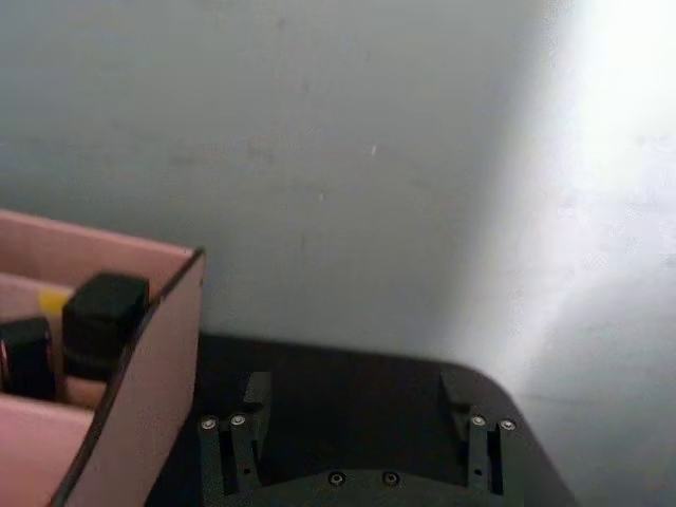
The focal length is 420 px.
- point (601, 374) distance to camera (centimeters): 49.6
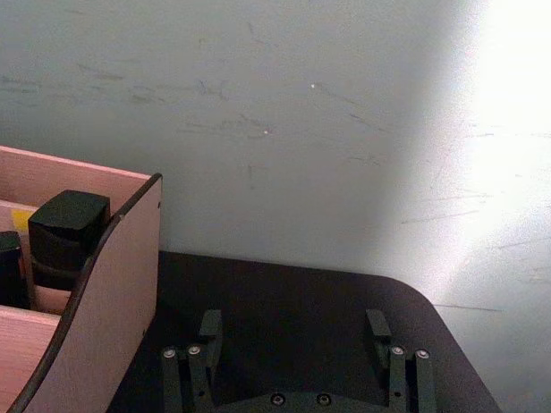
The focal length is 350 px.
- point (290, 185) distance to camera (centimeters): 38.4
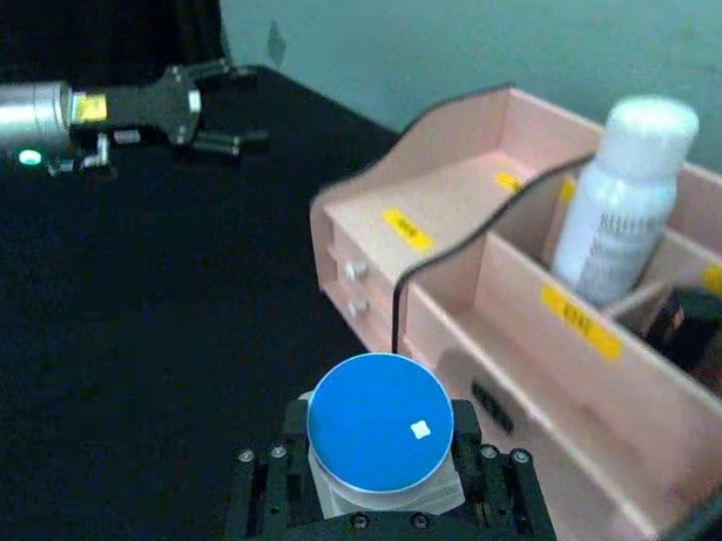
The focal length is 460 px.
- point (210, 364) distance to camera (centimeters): 34.3
